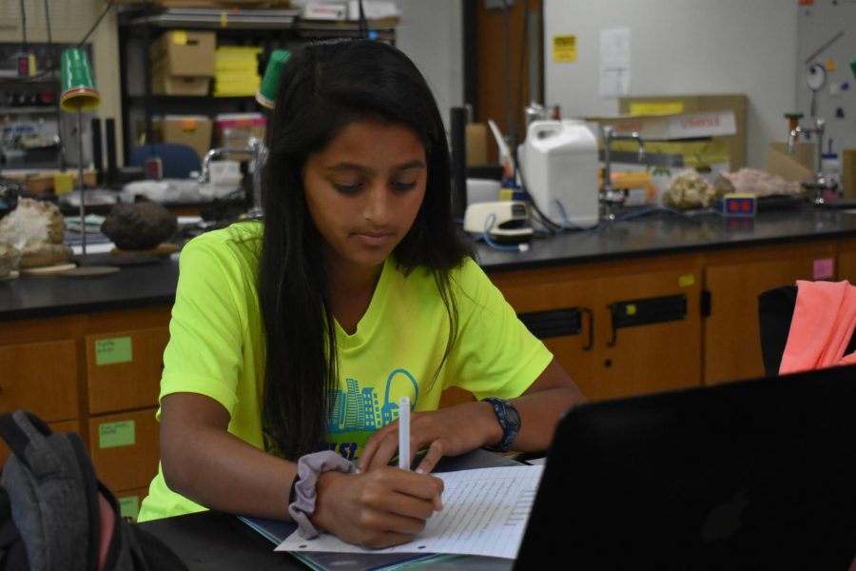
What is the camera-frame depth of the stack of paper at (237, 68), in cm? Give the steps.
Opposite edges: (237, 46), (237, 96)
Real size across the view ≈ 29.1 cm
Apparent size = 96 - 46 = 50 px
Focal length ≈ 1100 px
Distance from the camera = focal length × real size / apparent size = 1100 × 29.1 / 50 = 640.2 cm
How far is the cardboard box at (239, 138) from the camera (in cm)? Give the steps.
Opposite edges: (212, 135), (265, 135)
Real size across the view ≈ 30.2 cm
Apparent size = 265 - 212 = 53 px
Distance from the camera = focal length × real size / apparent size = 1100 × 30.2 / 53 = 626.8 cm
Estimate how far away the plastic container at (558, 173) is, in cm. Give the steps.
Opposite edges: (563, 119), (564, 226)
Real size across the view ≈ 30.5 cm
Apparent size = √((564 - 563)² + (226 - 119)²) = 107 px
Distance from the camera = focal length × real size / apparent size = 1100 × 30.5 / 107 = 313.6 cm
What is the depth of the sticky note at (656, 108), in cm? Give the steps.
Opposite edges: (628, 108), (683, 108)
Real size across the view ≈ 23.5 cm
Apparent size = 683 - 628 = 55 px
Distance from the camera = focal length × real size / apparent size = 1100 × 23.5 / 55 = 470.0 cm
